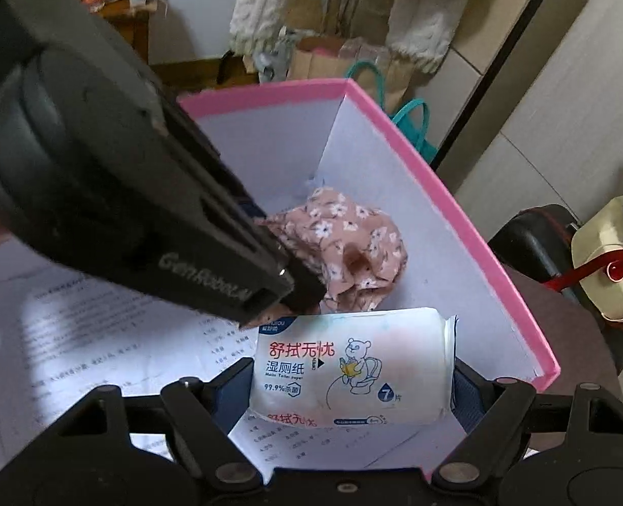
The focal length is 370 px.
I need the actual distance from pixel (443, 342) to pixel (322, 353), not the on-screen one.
Approximately 42 mm.
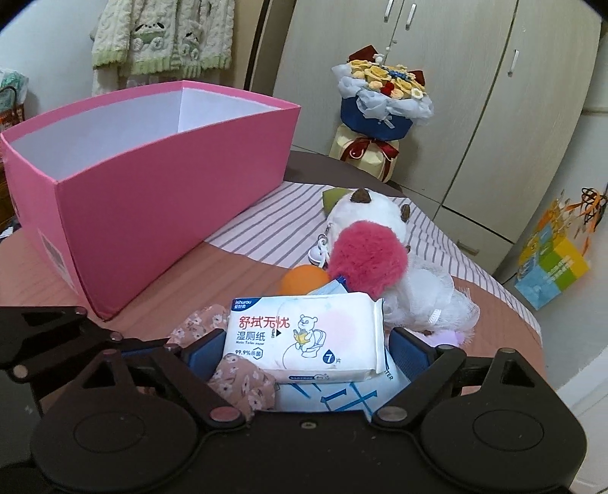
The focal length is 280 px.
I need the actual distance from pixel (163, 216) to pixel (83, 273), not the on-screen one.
Approximately 71 mm.
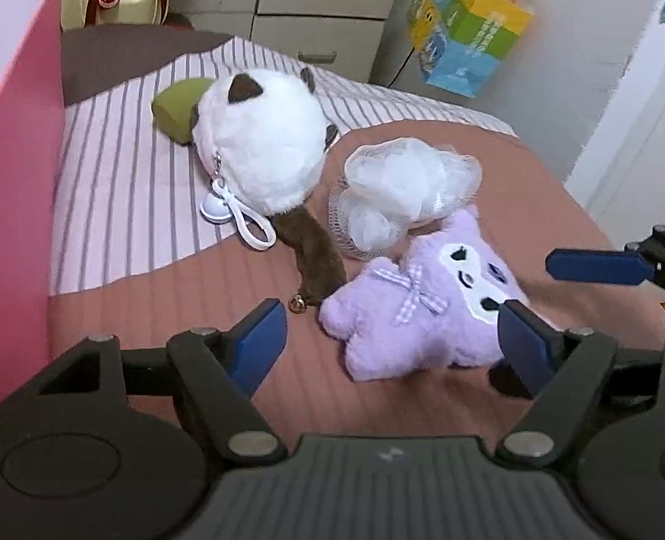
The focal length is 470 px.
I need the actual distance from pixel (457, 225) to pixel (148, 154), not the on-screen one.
Approximately 198 mm.
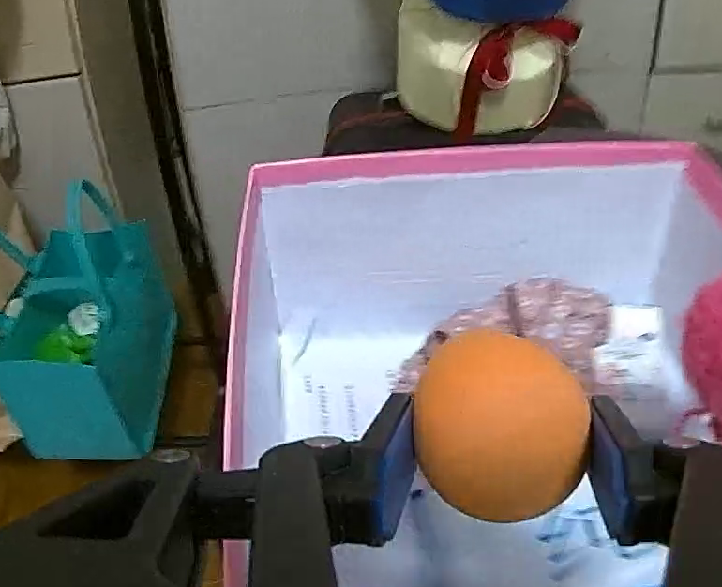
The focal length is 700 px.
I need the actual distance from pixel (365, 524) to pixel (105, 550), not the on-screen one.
Approximately 44 mm.
